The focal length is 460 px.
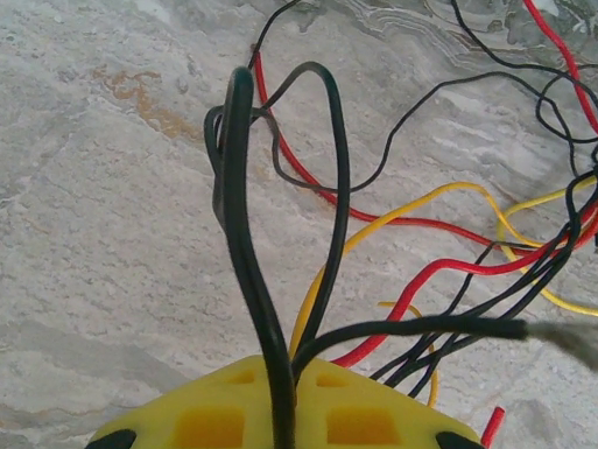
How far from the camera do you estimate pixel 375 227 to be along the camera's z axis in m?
0.205

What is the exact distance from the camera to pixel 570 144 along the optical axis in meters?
0.236

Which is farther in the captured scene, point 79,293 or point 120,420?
point 79,293

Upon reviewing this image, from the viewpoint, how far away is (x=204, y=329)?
0.603 ft

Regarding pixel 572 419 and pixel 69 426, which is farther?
pixel 572 419

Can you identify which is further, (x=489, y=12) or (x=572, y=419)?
(x=489, y=12)

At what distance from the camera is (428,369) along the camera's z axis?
20.1 centimetres

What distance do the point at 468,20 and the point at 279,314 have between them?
0.175 meters

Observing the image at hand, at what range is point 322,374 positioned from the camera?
0.268 ft

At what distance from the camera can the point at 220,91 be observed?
19.9 cm

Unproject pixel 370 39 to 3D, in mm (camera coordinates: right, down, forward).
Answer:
(34, -89, 219)

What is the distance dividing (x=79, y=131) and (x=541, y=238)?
216 millimetres

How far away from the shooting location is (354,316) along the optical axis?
0.651 ft

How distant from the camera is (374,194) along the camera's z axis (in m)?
0.208

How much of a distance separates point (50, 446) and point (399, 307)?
0.146 metres

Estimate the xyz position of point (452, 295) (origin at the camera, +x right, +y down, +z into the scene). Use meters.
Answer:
(0.069, 0.032, 0.210)

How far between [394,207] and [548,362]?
0.333ft
